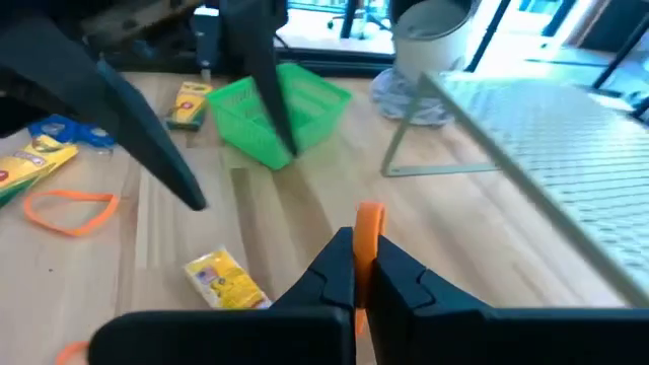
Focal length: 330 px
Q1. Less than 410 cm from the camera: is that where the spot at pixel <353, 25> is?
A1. yep

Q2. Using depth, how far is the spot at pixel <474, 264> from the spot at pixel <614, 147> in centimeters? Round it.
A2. 16 cm

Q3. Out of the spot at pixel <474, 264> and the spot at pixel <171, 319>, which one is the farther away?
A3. the spot at pixel <474, 264>

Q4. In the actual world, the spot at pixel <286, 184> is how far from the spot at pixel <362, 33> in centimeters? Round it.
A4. 297 cm

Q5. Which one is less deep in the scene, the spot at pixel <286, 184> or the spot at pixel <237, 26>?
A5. the spot at pixel <237, 26>

